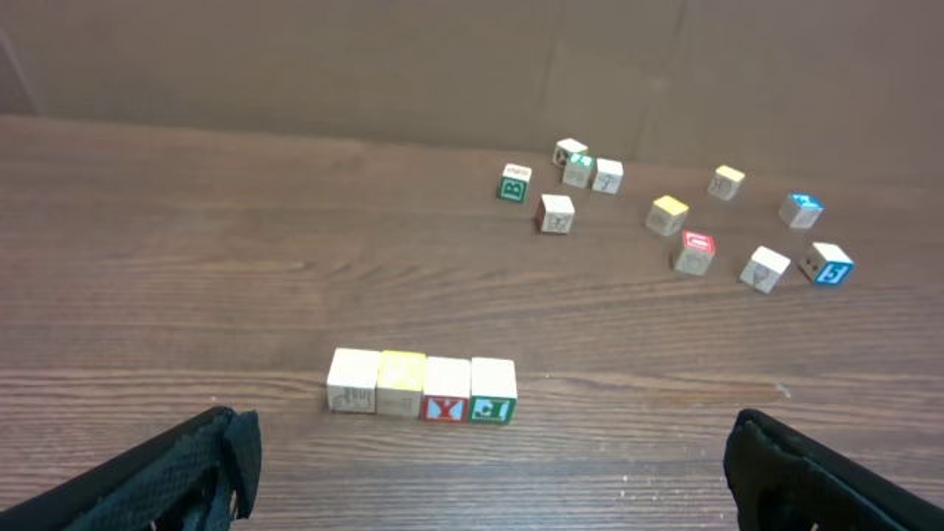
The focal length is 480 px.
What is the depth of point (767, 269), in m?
0.462
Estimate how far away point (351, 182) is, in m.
0.542
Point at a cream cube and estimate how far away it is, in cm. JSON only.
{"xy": [608, 179], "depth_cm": 58.0}
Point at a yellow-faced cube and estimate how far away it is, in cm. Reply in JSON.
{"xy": [401, 375], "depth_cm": 30.9}
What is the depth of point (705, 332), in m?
0.421
